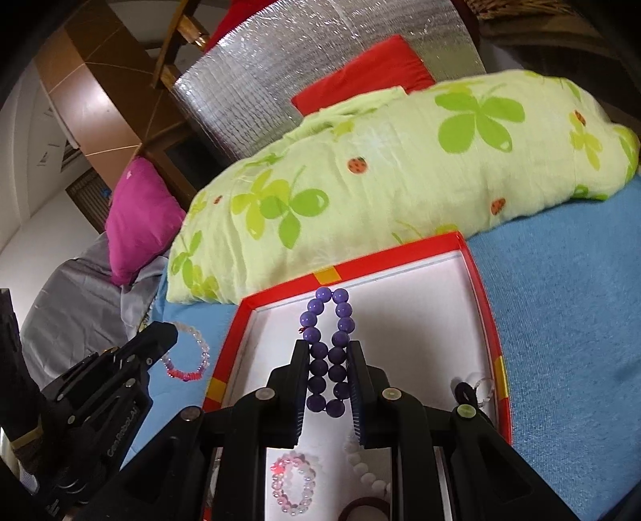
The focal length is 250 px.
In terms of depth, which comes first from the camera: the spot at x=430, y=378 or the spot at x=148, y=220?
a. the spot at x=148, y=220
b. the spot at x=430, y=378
b
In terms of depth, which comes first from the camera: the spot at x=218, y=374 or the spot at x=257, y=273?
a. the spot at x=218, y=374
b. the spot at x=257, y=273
a
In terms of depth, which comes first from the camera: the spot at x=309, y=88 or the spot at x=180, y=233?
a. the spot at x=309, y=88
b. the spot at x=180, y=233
b
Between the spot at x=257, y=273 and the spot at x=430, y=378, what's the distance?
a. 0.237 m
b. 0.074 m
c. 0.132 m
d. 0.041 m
a
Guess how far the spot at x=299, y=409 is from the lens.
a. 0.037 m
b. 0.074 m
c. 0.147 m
b
